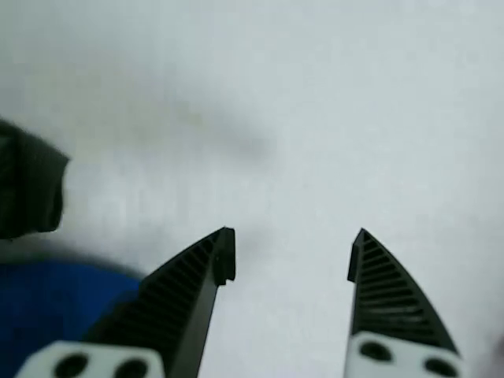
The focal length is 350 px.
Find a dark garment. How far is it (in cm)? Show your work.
Position in the image: (28, 190)
Opposite edges: (35, 135), (35, 232)
Size in the image = 232 - 135 = 97 px
Physical size ≈ 3.9 cm
Depth = focal length · physical size / size in the image = 350 · 3.9 / 97 = 14.1 cm
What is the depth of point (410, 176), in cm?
16.2
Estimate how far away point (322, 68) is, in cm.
14.7
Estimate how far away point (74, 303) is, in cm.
15.7
